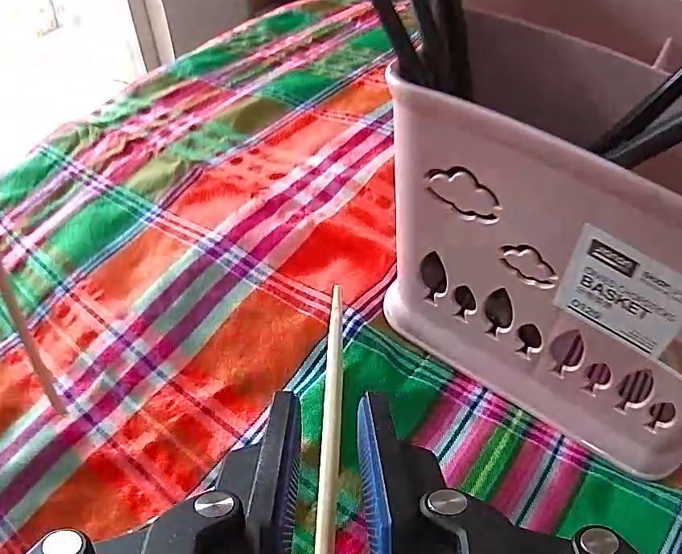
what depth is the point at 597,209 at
11.5 centimeters
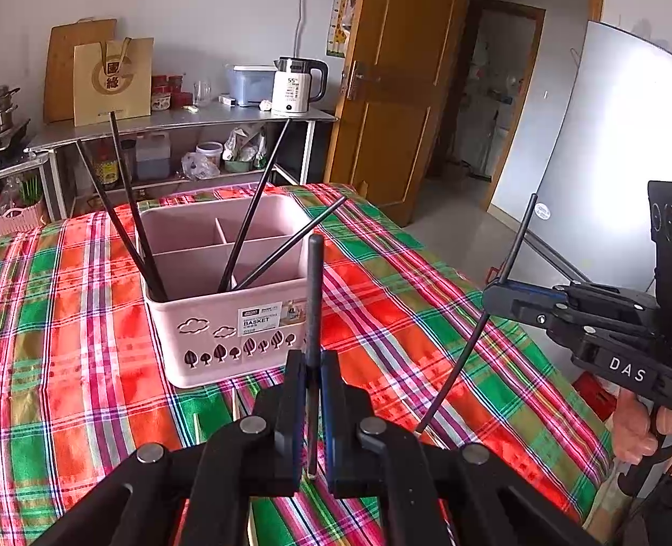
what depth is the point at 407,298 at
44.8 centimeters
